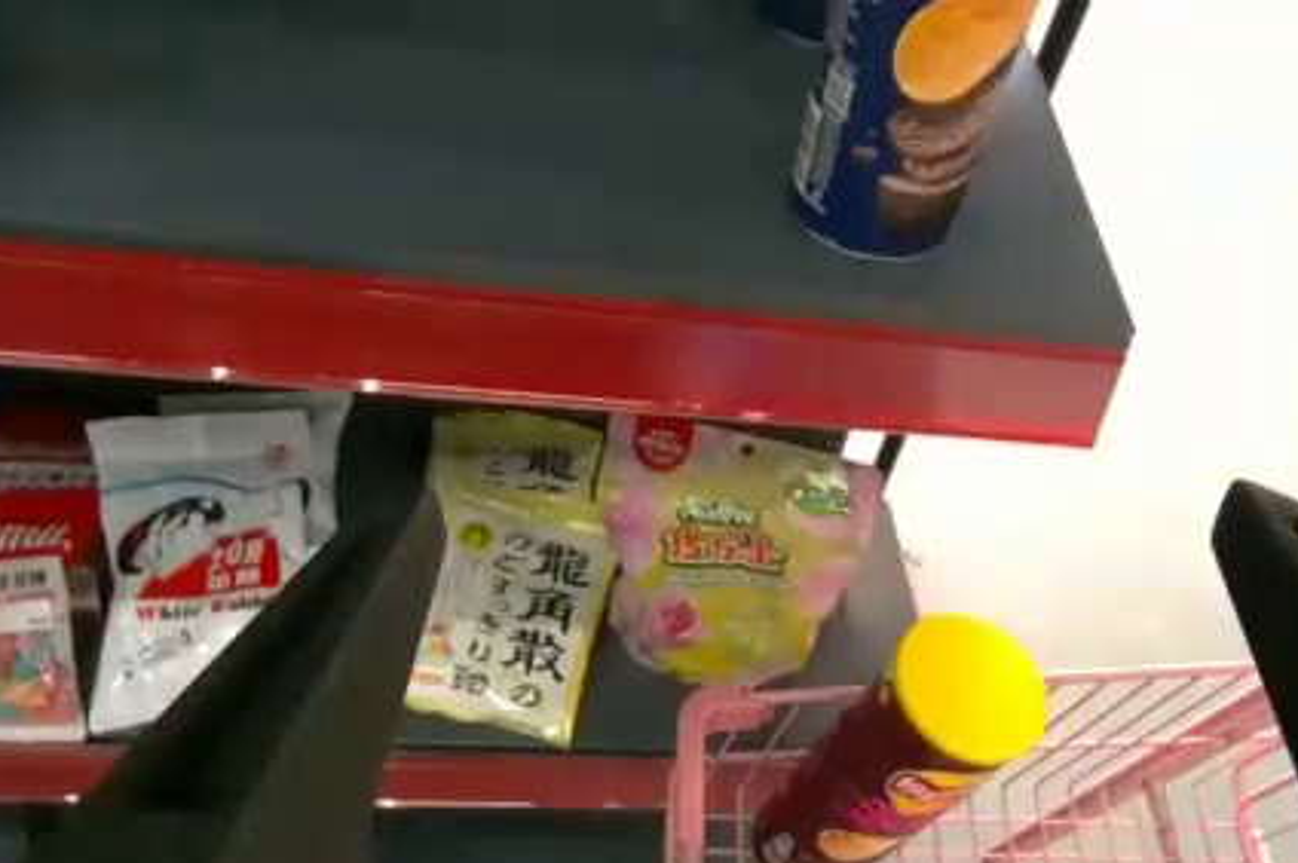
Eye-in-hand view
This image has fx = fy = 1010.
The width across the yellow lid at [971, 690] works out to 6.7 centimeters.
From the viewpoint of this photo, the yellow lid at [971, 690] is 42.0 centimeters away.
